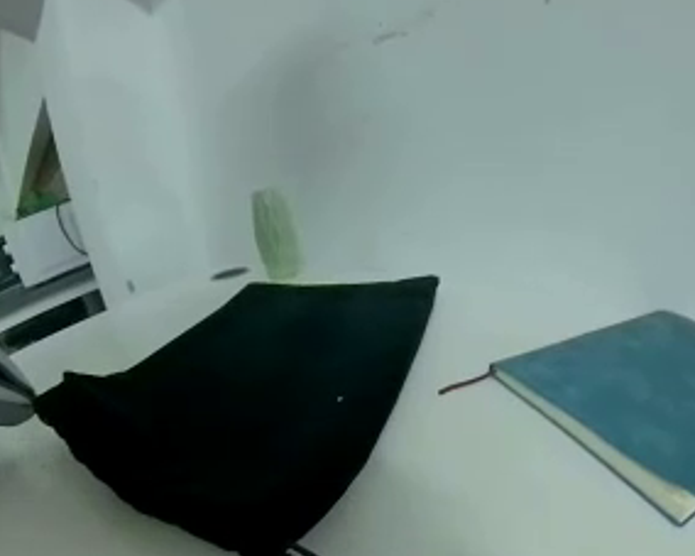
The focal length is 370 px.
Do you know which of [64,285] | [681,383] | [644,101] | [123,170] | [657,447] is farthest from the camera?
[64,285]

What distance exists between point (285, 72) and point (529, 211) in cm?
40.0

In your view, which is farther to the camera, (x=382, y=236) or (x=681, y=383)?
(x=382, y=236)

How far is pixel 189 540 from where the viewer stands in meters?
0.148

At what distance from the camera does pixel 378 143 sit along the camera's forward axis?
1.541ft

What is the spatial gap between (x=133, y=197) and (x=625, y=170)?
820 millimetres

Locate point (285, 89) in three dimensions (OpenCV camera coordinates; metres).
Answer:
(-0.090, -0.284, 0.553)

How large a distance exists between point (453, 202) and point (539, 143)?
0.367 feet

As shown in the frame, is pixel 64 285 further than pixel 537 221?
Yes

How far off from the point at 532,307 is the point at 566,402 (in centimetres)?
16.1

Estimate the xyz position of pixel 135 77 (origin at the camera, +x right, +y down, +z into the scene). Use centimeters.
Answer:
(-42.1, -43.3, 70.2)

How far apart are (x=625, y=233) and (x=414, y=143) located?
0.795 ft

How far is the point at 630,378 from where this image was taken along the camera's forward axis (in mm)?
213

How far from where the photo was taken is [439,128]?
40.7 centimetres

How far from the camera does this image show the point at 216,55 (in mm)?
638

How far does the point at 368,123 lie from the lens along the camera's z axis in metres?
0.470

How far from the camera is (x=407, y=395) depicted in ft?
0.798

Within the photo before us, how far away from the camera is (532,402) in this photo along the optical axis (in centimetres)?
21.0

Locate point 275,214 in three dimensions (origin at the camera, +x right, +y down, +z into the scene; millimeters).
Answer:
(-101, -92, 534)

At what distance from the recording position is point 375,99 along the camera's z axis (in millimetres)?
452

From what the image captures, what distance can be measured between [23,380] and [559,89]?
506 mm

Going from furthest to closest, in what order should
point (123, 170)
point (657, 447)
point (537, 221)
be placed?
point (123, 170), point (537, 221), point (657, 447)

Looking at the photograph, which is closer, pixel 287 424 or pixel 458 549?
pixel 458 549
